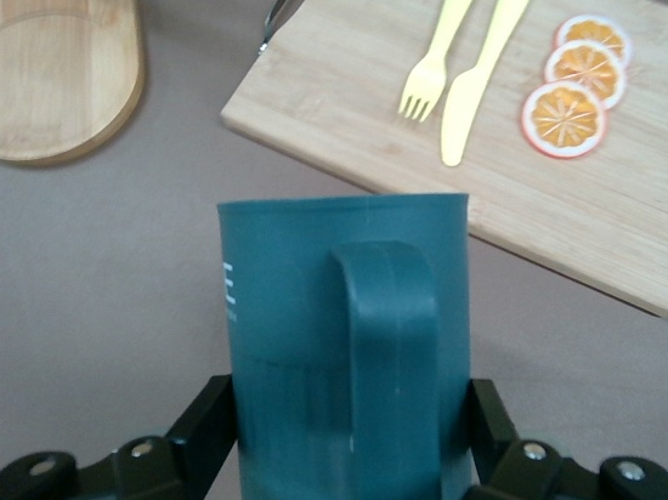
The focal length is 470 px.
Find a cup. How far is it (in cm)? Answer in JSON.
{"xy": [349, 290], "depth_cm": 10.3}
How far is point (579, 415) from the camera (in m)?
0.28
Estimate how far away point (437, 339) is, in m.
0.11
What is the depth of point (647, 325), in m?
0.30
